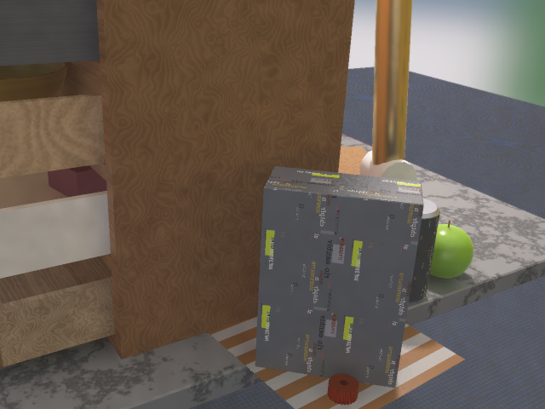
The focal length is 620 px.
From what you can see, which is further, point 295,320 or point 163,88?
point 295,320

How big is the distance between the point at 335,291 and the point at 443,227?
289 mm

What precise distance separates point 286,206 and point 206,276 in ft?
0.490

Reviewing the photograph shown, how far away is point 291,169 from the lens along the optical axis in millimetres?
615

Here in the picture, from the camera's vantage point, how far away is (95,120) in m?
0.566

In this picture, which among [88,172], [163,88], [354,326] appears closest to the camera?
[163,88]

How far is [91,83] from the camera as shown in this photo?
2.233ft

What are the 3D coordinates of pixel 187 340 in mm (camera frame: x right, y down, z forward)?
(-93, 149, 682)

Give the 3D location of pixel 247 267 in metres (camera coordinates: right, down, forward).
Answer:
(-0.028, 0.070, 0.697)

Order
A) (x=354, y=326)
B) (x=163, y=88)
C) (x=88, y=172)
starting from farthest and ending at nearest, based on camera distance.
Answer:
(x=88, y=172), (x=354, y=326), (x=163, y=88)

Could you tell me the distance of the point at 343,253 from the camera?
1.900 feet

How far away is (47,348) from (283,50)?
1.240 feet

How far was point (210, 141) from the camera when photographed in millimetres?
613

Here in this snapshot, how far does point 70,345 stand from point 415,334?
0.379m

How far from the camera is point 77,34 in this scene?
0.530 metres

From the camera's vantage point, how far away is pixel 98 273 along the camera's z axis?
76.8cm

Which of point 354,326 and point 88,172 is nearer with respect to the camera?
point 354,326

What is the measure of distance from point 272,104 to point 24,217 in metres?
0.262

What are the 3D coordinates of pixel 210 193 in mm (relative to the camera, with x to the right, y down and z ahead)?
(-63, -11, 635)

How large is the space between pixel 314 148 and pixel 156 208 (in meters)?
0.193

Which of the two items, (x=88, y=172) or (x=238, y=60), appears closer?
(x=238, y=60)

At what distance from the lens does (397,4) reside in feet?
2.659

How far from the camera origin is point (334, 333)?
613mm
